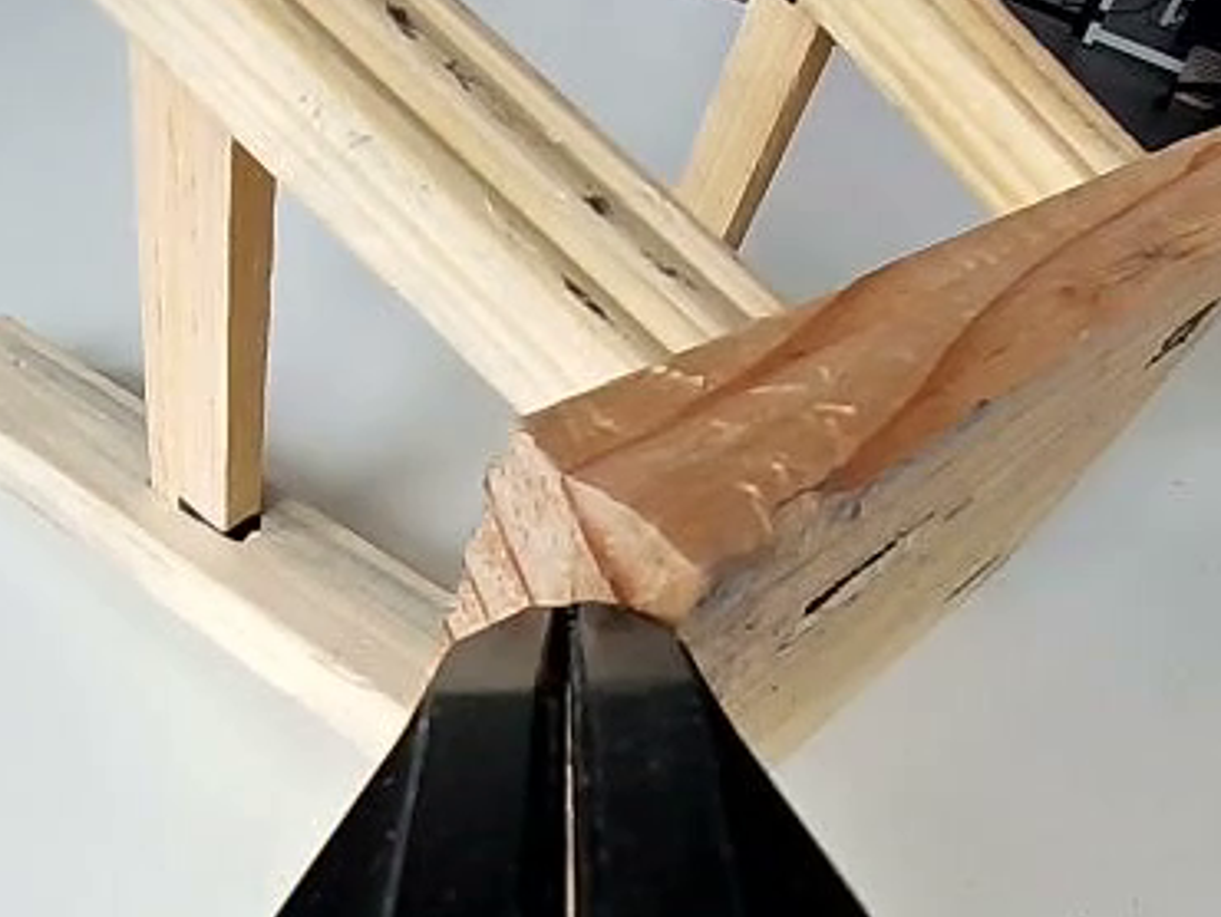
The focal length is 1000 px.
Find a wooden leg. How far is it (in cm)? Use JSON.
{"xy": [202, 189], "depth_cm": 17.2}
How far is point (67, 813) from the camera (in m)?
0.190
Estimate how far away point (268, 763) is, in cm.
20.6
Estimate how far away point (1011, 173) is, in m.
0.213
